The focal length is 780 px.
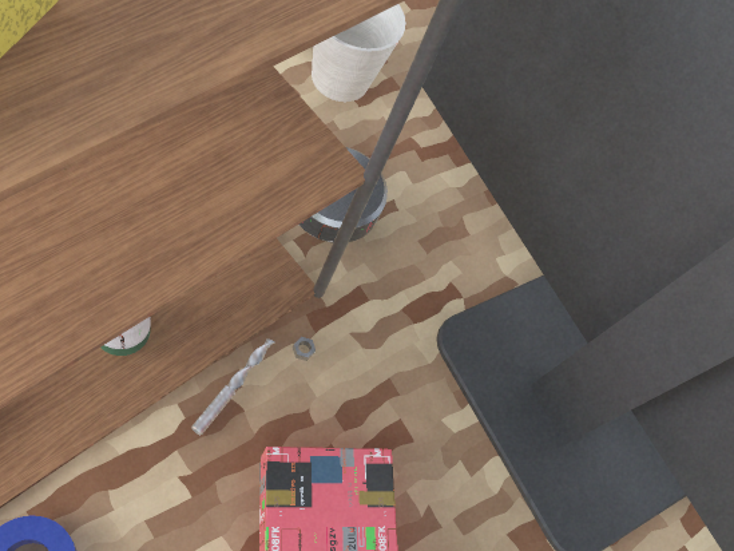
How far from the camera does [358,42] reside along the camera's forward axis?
0.765m

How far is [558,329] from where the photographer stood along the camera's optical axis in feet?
2.279

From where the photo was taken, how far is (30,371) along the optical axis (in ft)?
1.310

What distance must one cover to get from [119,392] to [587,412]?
1.172 feet

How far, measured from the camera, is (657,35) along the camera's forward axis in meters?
0.463

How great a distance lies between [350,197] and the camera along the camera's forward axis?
672mm

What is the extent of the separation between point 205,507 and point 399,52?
19.31 inches

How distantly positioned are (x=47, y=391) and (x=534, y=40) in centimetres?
43.4

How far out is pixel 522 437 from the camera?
0.641 meters

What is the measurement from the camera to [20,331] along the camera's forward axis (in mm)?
407

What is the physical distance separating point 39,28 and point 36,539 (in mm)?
367

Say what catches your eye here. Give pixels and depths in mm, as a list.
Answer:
- monitor (637, 161): 510 mm

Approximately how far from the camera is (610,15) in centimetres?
48.8

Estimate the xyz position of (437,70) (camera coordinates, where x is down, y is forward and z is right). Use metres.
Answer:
(-0.175, 0.665, 0.060)

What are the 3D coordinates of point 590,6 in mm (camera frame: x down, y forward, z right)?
(-171, 499, 142)
